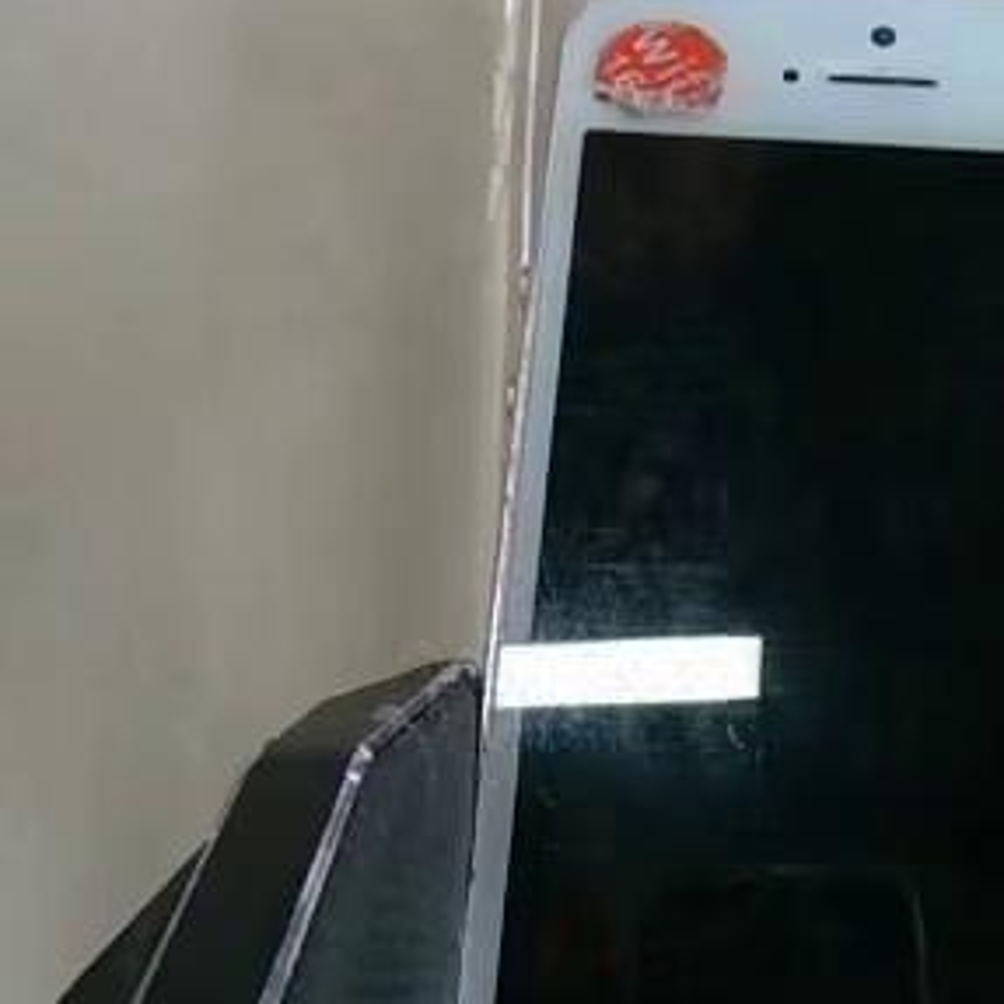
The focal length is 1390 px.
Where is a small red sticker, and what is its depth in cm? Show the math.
Position in the image: (662, 61)
Edge pixels: (596, 68), (722, 68)
Span in the image = 722 - 596 = 126 px
Real span: about 1.1 cm
Depth = focal length * real span / span in the image = 1390 * 1.1 / 126 = 12.1 cm
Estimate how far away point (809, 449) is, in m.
0.11
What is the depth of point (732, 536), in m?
0.11
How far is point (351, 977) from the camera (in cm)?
7.1
